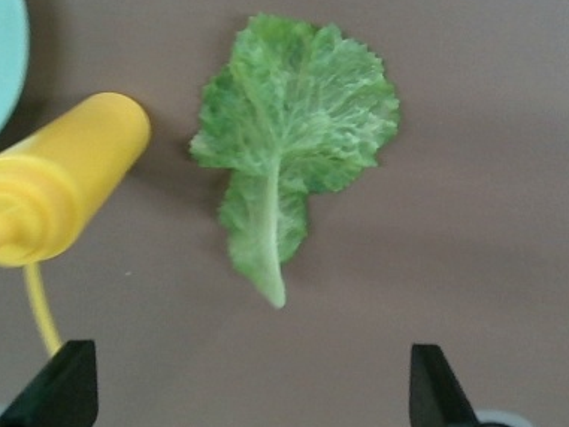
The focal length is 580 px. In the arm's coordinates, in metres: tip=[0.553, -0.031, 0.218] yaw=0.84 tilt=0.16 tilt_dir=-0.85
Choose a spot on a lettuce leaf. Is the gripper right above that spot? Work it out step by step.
Lettuce leaf: pixel (290, 136)
Going straight down, the gripper lands at: (281, 164)
Gap right in the image ≈ 0.006 m
Gap up in the image ≈ 0.016 m
Image right, in the arm's axes = (cos(yaw), sin(yaw)) = (cos(0.84), sin(0.84)) = (0.667, 0.745)
Image up, in the arm's axes = (-sin(yaw), cos(yaw)) = (-0.745, 0.667)
Move = gap right · image right + gap up · image up = 0.006 · (0.667, 0.745) + 0.016 · (-0.745, 0.667) = (-0.008, 0.015) m
Target = tip + move = (0.553, -0.031) + (-0.008, 0.015) = (0.545, -0.016) m
Distance to move = √((-0.008)² + 0.015²) = 0.017 m
Lined up (within 0.02 m)? 0.017 < 0.02, so yes
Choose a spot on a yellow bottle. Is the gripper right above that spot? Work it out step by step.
Yellow bottle: pixel (54, 184)
Going straight down, the gripper lands at: (281, 164)
Gap right in the image ≈ -0.084 m
Gap up in the image ≈ 0.028 m (measured in the arm's xy plane; from this camera angle, the point appears below the landing spot)
Image right, in the arm's axes = (cos(yaw), sin(yaw)) = (cos(0.84), sin(0.84)) = (0.667, 0.745)
Image up, in the arm's axes = (-sin(yaw), cos(yaw)) = (-0.745, 0.667)
Move = gap right · image right + gap up · image up = -0.084 · (0.667, 0.745) + 0.028 · (-0.745, 0.667) = (-0.077, -0.044) m
Target = tip + move = (0.553, -0.031) + (-0.077, -0.044) = (0.476, -0.075) m
Distance to move = √((-0.077)² + (-0.044)²) = 0.089 m
Lined up (within 0.02 m)? 0.089 ≥ 0.02, so no
